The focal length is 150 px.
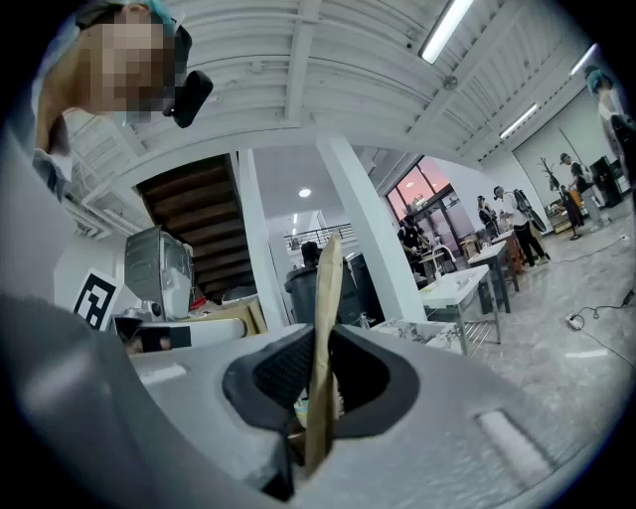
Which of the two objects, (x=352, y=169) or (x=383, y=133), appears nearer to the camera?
(x=352, y=169)

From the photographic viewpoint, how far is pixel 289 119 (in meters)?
1.21

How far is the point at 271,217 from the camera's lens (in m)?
6.56

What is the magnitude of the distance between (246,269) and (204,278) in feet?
2.66

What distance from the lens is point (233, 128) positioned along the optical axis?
103.3 centimetres

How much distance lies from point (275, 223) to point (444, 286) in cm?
660.5

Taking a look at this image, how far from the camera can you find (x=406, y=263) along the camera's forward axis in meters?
1.01

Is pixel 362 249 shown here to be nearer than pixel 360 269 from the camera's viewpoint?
Yes

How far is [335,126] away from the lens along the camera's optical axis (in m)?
1.36

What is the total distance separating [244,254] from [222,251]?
0.37 m

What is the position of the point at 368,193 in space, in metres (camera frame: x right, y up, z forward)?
(0.364, 0.464, 1.132)

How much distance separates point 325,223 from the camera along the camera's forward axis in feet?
23.36

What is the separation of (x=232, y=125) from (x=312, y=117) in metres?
0.88

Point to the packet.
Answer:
(325, 289)

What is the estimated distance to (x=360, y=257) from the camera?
152.5 centimetres

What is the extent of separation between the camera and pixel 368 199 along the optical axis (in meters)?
1.11

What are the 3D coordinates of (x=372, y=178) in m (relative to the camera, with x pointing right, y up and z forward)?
(2.353, 3.466, 6.552)

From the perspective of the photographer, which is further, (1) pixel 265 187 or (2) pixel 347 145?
(1) pixel 265 187
